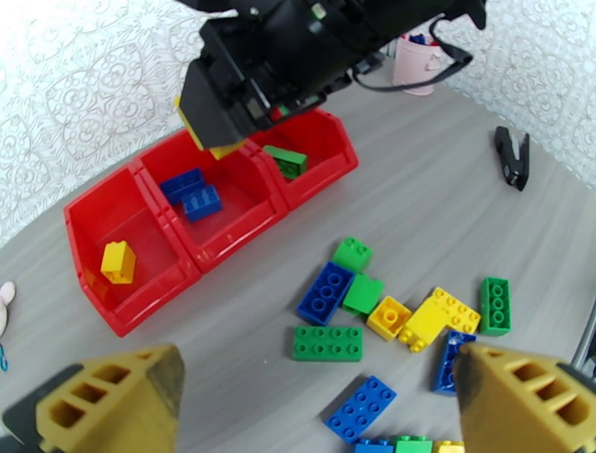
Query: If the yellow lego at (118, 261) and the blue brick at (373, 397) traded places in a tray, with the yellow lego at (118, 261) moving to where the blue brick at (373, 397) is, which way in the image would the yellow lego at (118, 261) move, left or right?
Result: right
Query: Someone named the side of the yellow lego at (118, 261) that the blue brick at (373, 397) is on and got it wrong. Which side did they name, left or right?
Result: left
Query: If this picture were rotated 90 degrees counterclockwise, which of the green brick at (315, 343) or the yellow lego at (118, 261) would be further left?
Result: the yellow lego
